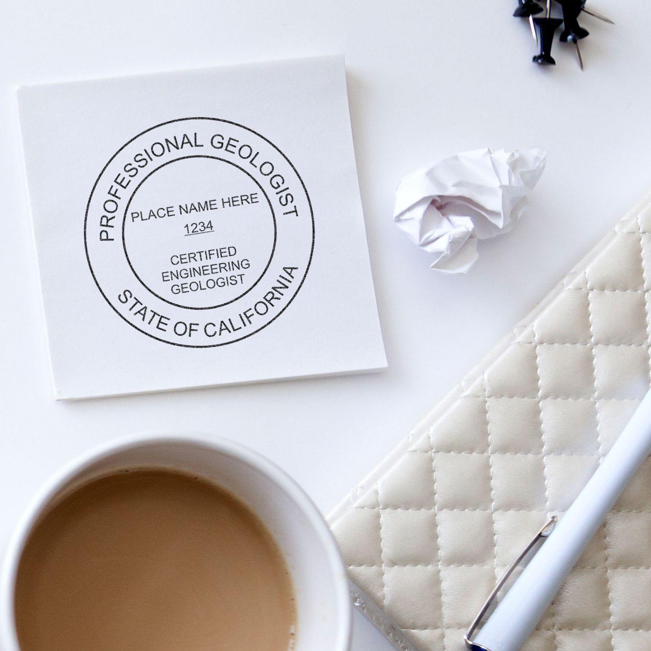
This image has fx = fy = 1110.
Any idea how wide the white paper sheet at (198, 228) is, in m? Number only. 0.090
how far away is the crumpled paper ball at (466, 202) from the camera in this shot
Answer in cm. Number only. 30.0
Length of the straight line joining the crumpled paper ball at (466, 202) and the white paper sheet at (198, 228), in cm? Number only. 7.3
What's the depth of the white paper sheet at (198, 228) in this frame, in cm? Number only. 30.1
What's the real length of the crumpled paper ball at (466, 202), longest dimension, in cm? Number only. 4.3
